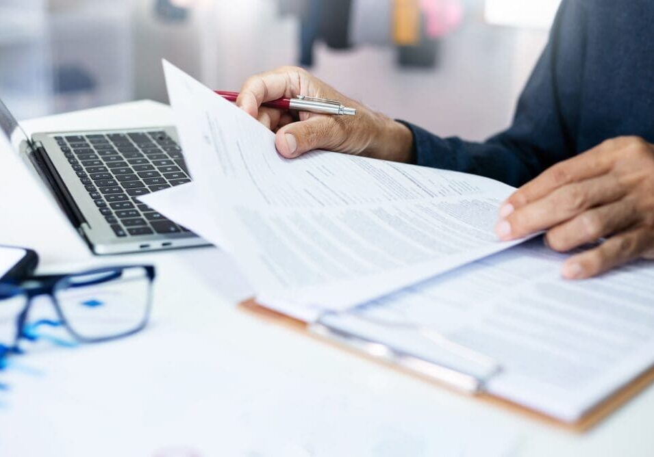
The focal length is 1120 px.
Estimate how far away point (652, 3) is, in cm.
107.7
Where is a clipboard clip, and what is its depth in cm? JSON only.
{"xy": [410, 358], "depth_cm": 64.7}
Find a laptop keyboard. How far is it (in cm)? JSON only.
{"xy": [127, 176], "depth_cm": 90.2}
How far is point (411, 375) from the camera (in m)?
0.643
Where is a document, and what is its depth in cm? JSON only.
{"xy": [324, 209], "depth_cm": 78.0}
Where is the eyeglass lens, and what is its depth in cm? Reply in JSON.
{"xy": [105, 302], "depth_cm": 70.9}
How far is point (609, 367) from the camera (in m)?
0.638
